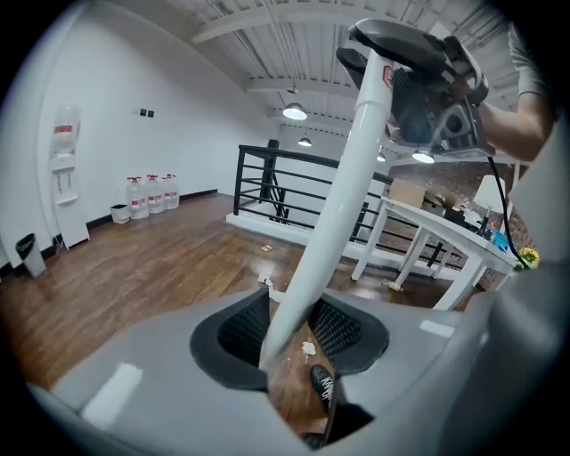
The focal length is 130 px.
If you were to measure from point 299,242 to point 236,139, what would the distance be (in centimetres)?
325.9

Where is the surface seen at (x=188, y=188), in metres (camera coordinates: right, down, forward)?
(-1.888, -0.687, 2.250)

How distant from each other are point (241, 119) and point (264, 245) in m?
3.515

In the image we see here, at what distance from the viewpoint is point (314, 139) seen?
5.808m

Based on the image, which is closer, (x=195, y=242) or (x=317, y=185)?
(x=195, y=242)

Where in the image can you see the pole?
[336,209]

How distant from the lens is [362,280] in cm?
113.3

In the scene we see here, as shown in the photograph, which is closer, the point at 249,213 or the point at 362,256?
the point at 362,256

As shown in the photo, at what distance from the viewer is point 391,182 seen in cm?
119.7

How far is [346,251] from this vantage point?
1520mm

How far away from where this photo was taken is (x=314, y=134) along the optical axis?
5.720 metres

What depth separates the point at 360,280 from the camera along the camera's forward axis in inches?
44.55

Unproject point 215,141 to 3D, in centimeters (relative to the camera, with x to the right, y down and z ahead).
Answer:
(-152.8, -179.7, 246.9)

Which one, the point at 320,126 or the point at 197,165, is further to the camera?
the point at 320,126

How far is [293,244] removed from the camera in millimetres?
1567

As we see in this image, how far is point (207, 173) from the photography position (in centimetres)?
263.6

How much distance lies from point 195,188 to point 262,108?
347.8cm

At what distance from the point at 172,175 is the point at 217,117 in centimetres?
156.9
